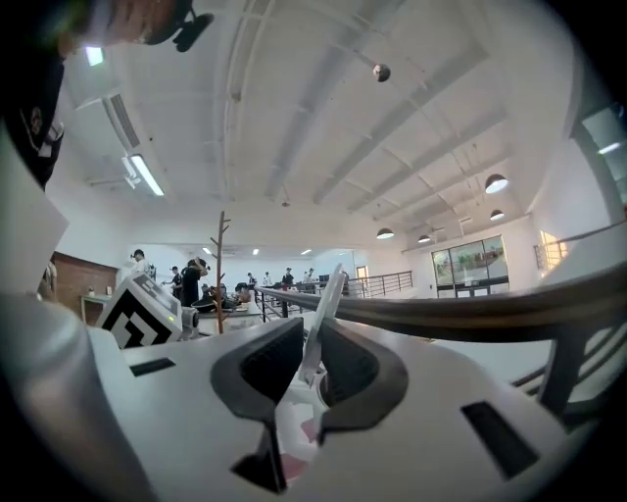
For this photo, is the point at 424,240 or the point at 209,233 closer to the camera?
point at 209,233
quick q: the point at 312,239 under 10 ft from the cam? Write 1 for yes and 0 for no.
0
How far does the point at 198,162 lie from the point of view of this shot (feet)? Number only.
8
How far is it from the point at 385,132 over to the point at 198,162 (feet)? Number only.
13
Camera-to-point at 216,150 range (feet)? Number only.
7
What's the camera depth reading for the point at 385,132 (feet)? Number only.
8
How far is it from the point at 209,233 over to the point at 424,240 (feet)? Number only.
24
